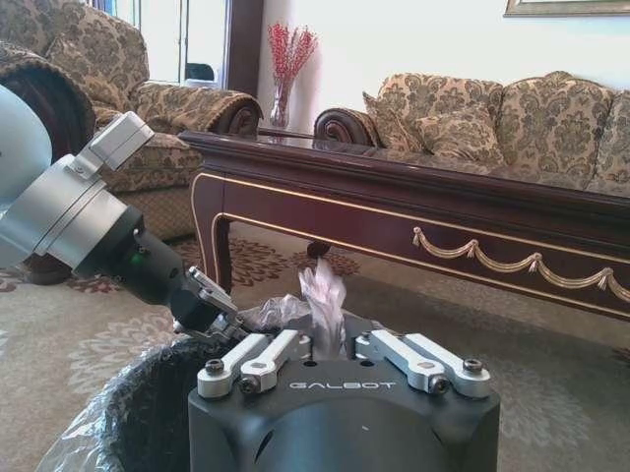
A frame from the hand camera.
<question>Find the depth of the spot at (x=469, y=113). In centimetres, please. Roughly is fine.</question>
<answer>221 centimetres</answer>
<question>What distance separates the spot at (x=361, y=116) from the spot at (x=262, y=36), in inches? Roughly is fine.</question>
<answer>64 inches</answer>
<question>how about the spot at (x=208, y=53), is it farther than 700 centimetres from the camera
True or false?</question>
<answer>False</answer>
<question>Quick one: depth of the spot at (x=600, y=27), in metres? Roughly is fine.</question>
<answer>2.19 metres</answer>
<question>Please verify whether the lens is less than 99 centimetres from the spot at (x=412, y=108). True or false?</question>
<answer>False</answer>
